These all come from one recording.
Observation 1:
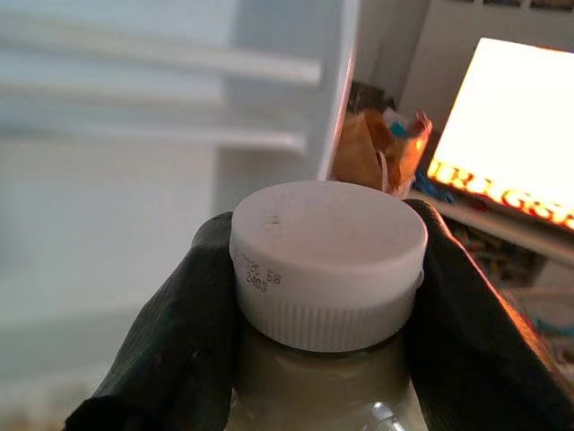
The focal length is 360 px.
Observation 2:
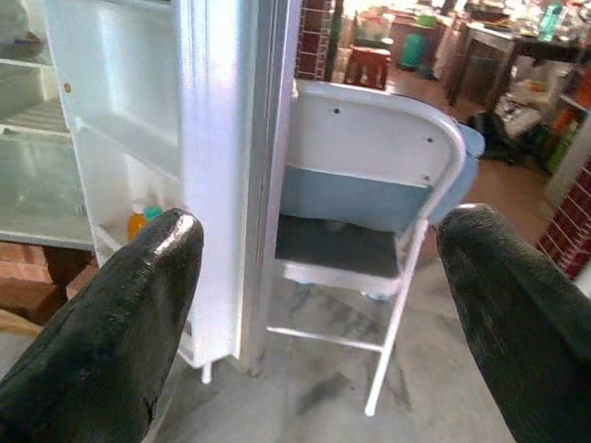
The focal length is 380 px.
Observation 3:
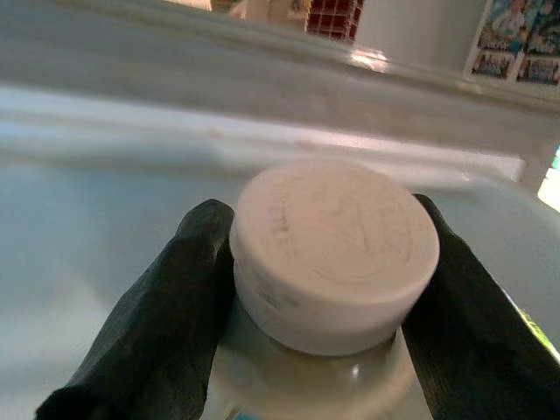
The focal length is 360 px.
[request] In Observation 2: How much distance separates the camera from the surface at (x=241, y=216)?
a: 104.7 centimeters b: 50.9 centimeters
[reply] b: 50.9 centimeters
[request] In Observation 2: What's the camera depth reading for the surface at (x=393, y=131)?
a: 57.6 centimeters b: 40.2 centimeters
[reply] a: 57.6 centimeters
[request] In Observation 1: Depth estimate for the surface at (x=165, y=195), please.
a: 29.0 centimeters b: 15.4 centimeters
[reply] a: 29.0 centimeters
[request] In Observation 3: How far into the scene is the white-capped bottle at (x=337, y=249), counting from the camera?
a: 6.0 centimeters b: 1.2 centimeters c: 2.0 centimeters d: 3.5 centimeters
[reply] a: 6.0 centimeters
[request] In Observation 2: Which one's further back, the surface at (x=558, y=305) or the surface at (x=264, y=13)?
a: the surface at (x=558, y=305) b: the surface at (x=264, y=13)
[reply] b: the surface at (x=264, y=13)
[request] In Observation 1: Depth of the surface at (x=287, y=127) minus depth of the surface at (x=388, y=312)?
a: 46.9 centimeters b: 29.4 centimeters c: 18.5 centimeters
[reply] c: 18.5 centimeters
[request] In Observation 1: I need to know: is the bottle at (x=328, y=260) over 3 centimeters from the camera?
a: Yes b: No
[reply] a: Yes
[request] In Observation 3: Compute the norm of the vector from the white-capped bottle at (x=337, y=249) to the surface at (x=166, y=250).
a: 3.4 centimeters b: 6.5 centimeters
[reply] a: 3.4 centimeters
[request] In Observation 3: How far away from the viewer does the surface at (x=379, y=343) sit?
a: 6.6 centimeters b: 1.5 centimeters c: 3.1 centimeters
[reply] a: 6.6 centimeters
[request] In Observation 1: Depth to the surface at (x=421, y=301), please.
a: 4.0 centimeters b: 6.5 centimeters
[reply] b: 6.5 centimeters
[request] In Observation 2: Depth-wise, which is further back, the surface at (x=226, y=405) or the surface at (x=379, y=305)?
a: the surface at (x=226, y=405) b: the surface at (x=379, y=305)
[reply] b: the surface at (x=379, y=305)
